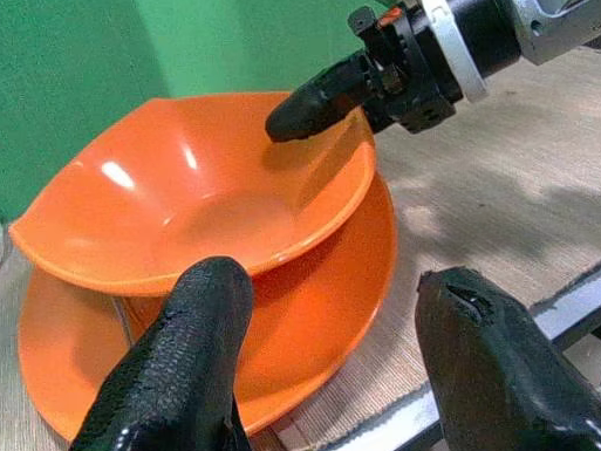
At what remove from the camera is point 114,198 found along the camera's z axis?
30.4 cm

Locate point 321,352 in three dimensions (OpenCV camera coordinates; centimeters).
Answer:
(1.0, 5.8, 21.6)

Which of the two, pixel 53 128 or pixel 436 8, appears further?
pixel 53 128

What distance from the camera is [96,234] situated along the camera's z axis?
0.914ft

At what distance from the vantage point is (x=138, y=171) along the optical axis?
0.321 meters

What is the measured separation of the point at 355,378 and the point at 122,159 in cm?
21.0

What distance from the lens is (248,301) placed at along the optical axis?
0.325ft

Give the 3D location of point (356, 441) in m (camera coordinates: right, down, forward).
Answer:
(0.023, 0.088, 0.191)

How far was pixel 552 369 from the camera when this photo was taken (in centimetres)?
6.3

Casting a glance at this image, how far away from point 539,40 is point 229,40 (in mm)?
283

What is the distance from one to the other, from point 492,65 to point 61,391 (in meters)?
0.256

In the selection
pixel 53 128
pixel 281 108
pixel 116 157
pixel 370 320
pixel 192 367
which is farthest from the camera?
pixel 53 128

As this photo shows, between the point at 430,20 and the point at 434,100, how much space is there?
3.5 centimetres

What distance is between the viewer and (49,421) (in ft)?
0.684

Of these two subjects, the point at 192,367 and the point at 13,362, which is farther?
the point at 13,362

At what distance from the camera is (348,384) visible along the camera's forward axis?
210 mm

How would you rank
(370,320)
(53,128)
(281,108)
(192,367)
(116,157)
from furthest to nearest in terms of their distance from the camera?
1. (53,128)
2. (116,157)
3. (281,108)
4. (370,320)
5. (192,367)

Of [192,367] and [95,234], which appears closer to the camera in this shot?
[192,367]

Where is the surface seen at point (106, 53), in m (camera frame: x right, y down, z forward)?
(-0.155, -0.137, 0.380)

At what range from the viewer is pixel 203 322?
0.071 m

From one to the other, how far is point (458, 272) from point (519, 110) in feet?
1.094

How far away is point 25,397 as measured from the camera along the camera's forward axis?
24.5cm

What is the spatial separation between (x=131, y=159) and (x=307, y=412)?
0.207 meters
